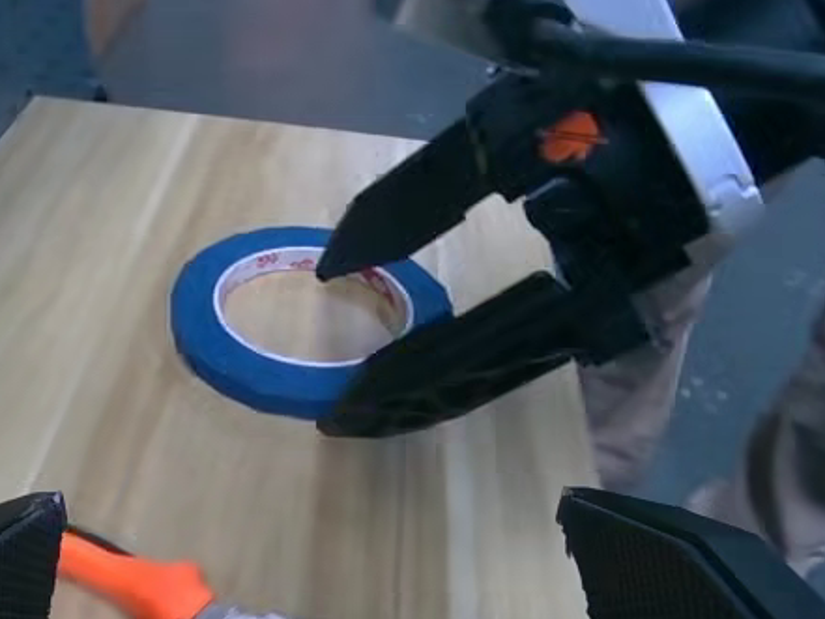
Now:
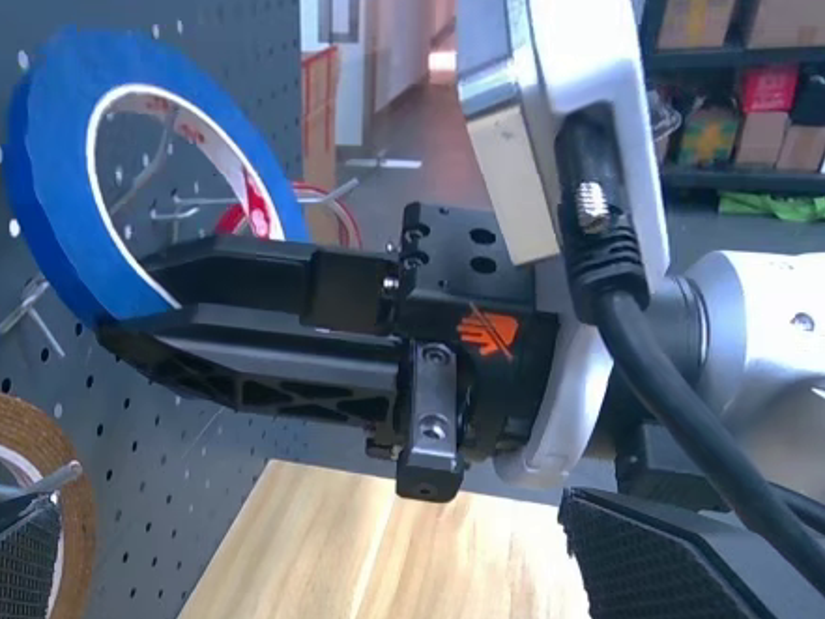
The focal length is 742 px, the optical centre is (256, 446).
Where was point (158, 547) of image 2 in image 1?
out of view
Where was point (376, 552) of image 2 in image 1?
[169, 180]
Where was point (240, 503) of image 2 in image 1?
out of view
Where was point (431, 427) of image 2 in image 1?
moved
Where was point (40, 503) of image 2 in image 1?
on the gripper
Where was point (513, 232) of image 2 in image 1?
out of view
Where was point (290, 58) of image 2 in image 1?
out of view
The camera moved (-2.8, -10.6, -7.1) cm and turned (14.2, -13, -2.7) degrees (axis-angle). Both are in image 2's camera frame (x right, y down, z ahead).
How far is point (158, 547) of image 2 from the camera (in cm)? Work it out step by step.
Match in image 1: out of view, so can't triangulate
Depth by eye ≈ 39.2 cm
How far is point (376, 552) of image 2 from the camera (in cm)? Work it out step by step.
Match in image 1: (169, 180)
Lens distortion: small
With the camera's turn undone = (169, 180) rotated by (-14.2, 13, 2.7) degrees = (347, 375)
Shift in y = 375 - 552 = -177 px
Pixels from centre = 375 - 446 = -71 px
Depth = (focal length × move down - pixels from centre × move ahead) / shift = (742 × (-10.6) - (-71) × (-7.1)) / (-177) = (-7865.2 - 504.1) / (-177) = -8369.3 / (-177) = 47.3 cm
